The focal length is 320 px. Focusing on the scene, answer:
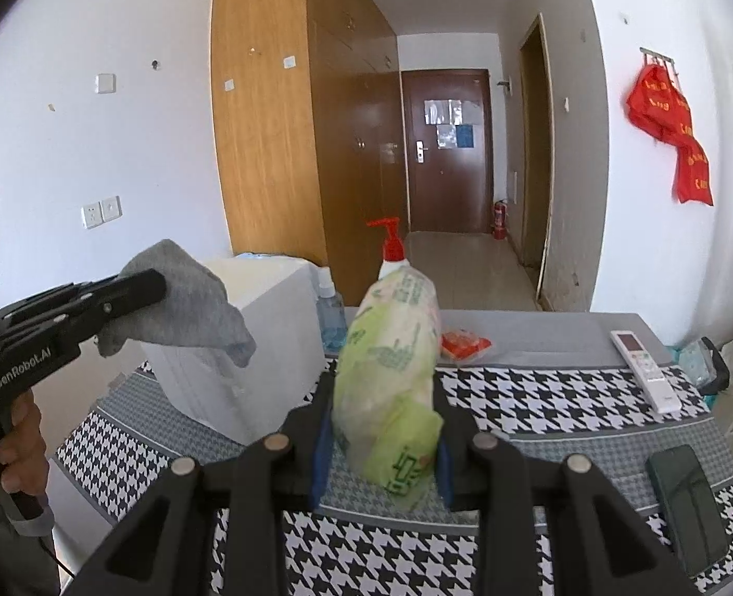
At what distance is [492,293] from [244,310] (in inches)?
87.73

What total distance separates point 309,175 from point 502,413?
1.34 meters

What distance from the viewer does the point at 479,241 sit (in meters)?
3.35

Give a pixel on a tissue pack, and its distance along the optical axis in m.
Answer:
(392, 361), 0.095 m

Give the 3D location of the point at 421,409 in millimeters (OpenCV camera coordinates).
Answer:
(15, 31, 83)

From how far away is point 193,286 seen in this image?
0.17 m

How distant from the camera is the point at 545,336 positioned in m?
0.46

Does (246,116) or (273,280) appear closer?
(273,280)

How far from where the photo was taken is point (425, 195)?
3.67 meters

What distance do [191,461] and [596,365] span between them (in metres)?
0.49

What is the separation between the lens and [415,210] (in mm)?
3783

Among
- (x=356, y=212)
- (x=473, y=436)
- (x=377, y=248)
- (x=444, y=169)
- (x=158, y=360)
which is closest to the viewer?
(x=473, y=436)

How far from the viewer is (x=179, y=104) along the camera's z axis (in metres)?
1.12

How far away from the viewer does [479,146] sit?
3231mm

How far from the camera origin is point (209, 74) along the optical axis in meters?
1.23

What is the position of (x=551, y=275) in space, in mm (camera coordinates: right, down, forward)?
(1189, -148, 1816)

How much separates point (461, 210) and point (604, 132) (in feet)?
9.09

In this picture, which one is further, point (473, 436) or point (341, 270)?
point (341, 270)
